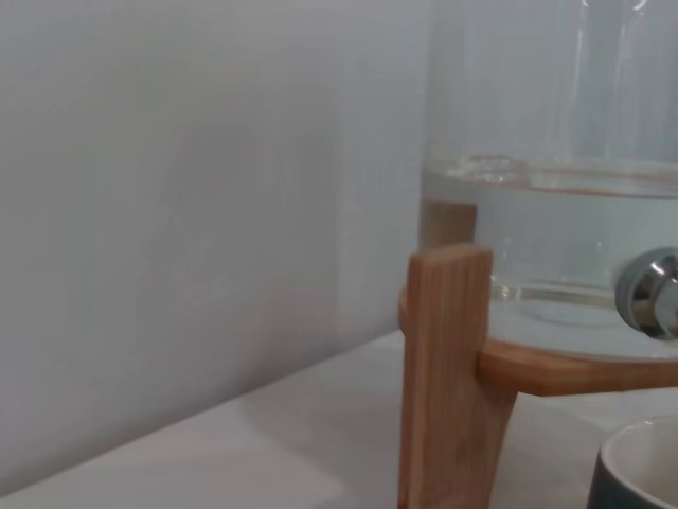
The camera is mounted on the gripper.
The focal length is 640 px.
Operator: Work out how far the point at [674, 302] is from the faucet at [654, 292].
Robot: 0.7 cm.
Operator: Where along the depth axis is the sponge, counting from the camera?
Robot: Not in the image.
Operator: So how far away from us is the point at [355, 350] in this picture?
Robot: 50.4 cm.
